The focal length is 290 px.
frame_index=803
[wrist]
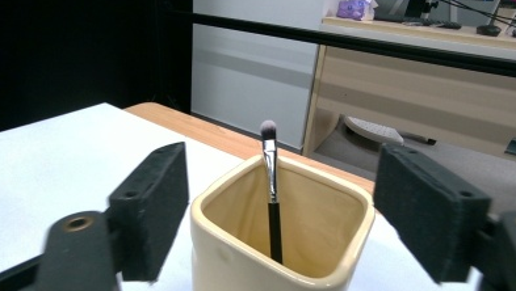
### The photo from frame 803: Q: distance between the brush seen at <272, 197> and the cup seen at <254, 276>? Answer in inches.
roughly 2 inches

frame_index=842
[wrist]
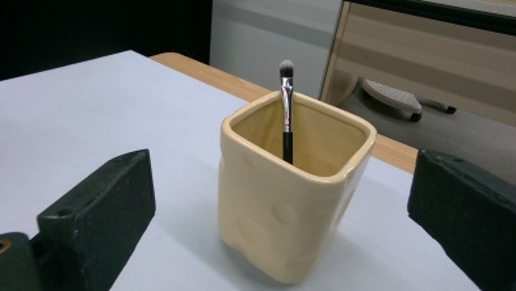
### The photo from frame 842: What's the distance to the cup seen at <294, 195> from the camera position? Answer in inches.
roughly 6 inches

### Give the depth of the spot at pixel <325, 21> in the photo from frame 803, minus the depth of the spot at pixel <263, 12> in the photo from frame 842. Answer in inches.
-10 inches

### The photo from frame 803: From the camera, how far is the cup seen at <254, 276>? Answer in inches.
roughly 5 inches

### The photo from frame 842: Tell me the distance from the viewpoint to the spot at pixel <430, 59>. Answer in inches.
roughly 45 inches

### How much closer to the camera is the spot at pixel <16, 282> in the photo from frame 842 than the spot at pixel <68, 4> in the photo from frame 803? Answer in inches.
41 inches

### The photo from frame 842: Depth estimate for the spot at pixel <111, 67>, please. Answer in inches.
roughly 19 inches

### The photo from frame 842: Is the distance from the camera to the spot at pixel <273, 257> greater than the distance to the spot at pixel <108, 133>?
nope

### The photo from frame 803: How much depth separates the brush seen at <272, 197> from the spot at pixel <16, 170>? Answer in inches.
roughly 6 inches

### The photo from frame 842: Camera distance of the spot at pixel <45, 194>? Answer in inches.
roughly 10 inches

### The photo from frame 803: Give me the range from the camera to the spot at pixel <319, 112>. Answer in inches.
roughly 59 inches

